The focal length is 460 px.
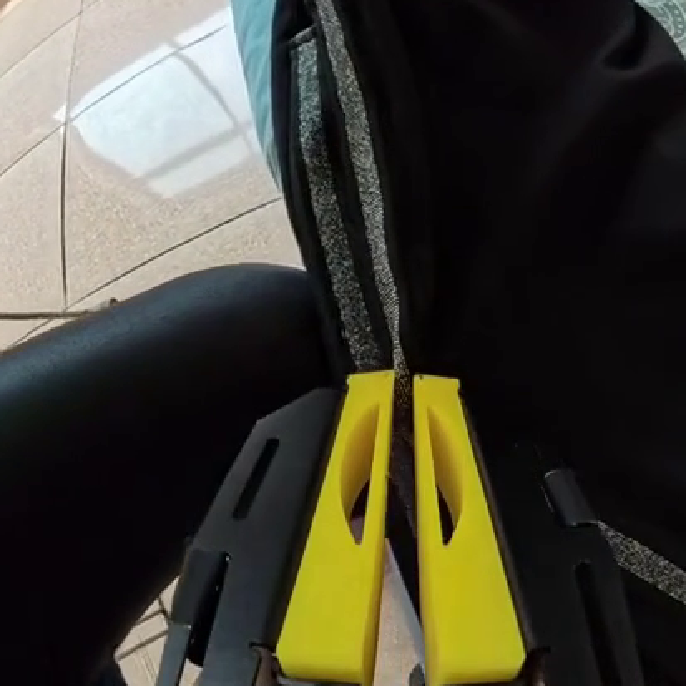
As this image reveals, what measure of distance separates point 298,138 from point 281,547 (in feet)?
0.671

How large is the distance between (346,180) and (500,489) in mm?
169

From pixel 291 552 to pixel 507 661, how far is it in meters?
0.038

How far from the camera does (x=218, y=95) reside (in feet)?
3.246

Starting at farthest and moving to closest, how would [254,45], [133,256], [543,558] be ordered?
[133,256] → [254,45] → [543,558]

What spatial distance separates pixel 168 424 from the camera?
8.08 inches

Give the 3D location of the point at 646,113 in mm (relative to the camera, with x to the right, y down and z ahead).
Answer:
(143, -117, 183)

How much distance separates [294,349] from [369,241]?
6.4 cm

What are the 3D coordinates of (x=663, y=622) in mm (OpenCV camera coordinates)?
(139, 121, 148)

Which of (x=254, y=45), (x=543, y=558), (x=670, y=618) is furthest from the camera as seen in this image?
(x=254, y=45)

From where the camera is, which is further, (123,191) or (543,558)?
(123,191)

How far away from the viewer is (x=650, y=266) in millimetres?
176

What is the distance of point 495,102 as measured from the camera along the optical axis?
202 millimetres

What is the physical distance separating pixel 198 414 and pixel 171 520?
0.056m

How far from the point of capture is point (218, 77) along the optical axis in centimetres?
100.9

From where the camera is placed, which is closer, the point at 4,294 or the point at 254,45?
the point at 254,45

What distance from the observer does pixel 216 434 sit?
21.4 cm

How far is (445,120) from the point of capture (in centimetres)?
20.8

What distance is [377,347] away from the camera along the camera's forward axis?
0.199 metres

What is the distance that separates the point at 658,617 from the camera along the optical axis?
0.149 m

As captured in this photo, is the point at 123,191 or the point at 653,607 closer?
the point at 653,607

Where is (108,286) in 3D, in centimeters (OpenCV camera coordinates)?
(-49.9, -12.7, 93.7)

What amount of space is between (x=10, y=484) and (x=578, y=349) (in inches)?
9.99
